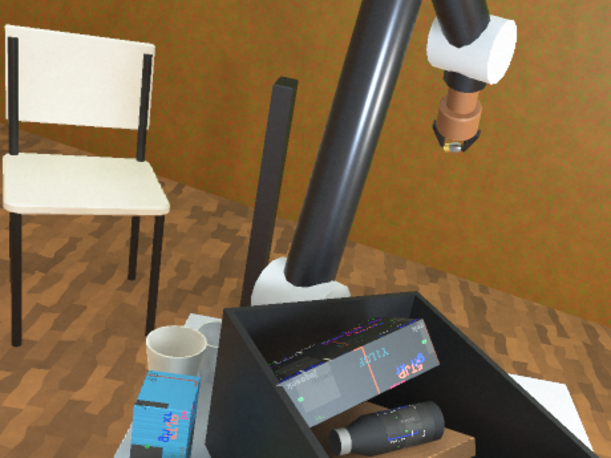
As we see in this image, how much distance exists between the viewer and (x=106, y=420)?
1.852 m

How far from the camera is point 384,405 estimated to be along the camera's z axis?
1.063 m

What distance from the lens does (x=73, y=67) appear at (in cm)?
218.5

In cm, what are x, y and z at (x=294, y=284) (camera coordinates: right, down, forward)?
(-1.6, 8.2, 99.4)

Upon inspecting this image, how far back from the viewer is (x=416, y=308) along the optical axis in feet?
3.222

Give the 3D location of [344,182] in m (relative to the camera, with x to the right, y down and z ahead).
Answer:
(0.056, -0.065, 0.951)

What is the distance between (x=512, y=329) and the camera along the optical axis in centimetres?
267.4

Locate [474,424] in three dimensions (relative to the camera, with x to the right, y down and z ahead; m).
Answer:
(0.224, 0.259, 0.869)

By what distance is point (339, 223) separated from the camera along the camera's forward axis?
38.14 inches

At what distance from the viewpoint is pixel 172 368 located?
97.1 centimetres

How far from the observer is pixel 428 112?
9.486 feet

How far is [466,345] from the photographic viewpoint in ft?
2.890
